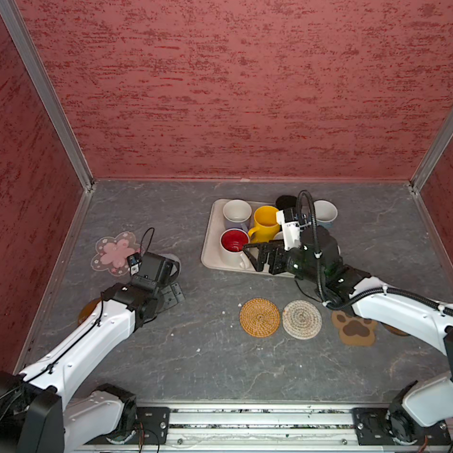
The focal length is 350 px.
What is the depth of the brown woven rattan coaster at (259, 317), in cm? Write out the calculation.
Edges: (245, 303), (273, 331)
Actual size ≈ 10.2 cm
Size in the image = √((273 − 245)² + (331 − 303)²) = 40 px
Depth = focal length × actual size ÷ size in the image = 350 × 10.2 ÷ 40 = 89.2 cm
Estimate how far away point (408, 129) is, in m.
1.098
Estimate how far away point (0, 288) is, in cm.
83.5
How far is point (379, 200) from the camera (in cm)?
118.6
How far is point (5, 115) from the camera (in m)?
0.843
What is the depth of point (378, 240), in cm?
108.4
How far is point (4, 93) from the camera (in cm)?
83.9
